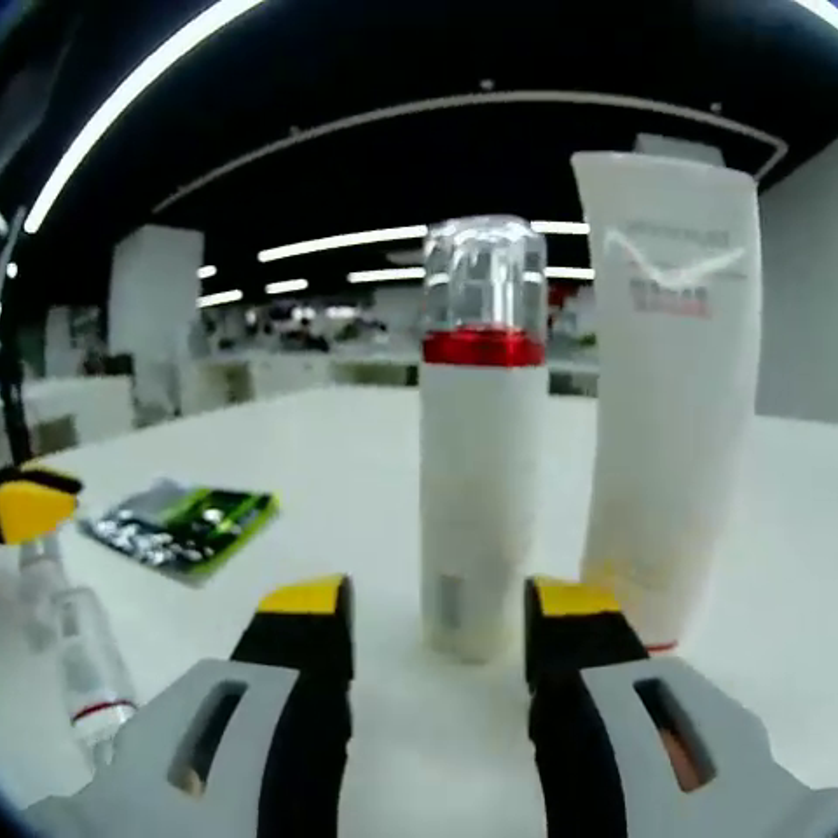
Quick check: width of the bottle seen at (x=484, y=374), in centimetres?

3.6

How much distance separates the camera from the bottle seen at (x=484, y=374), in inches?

4.1

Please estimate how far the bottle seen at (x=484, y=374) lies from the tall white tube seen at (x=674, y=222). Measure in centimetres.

6.9

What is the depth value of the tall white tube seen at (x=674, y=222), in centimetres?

7.2

